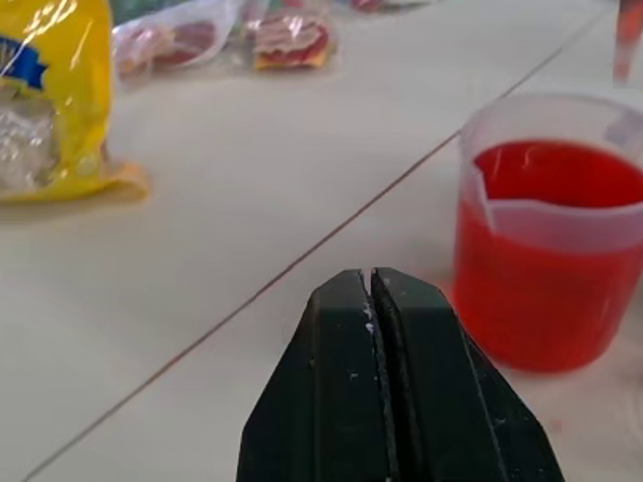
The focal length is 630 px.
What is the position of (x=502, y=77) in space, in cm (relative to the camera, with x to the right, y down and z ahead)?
(14.8, -13.4, 51.7)

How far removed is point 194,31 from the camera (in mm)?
542

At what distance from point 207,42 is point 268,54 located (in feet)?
0.179

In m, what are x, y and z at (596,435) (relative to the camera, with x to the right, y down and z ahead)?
(0.121, 0.086, 0.275)

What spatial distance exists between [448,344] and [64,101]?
0.377m

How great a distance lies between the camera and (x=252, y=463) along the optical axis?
0.061 metres

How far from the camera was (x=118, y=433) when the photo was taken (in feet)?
0.928

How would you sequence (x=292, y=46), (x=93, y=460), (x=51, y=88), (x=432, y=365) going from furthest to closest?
(x=292, y=46)
(x=51, y=88)
(x=93, y=460)
(x=432, y=365)

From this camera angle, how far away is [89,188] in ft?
1.326

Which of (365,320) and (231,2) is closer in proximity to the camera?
(365,320)

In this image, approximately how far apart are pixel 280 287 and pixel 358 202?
0.086 metres

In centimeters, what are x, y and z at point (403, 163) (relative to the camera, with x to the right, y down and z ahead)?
(5.6, -5.3, 43.3)

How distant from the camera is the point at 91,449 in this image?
27.7 cm

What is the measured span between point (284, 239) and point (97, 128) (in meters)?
0.148

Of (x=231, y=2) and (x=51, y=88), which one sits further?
(x=231, y=2)

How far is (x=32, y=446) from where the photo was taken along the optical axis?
279 mm

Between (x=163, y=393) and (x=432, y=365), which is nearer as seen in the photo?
(x=432, y=365)

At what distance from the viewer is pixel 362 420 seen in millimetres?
62

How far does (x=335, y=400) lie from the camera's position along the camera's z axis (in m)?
0.064

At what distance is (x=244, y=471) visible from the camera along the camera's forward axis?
6.0cm

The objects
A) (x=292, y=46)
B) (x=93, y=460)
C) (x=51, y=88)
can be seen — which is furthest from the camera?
(x=292, y=46)

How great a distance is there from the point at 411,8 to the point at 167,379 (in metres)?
0.470

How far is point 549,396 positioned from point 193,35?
413mm
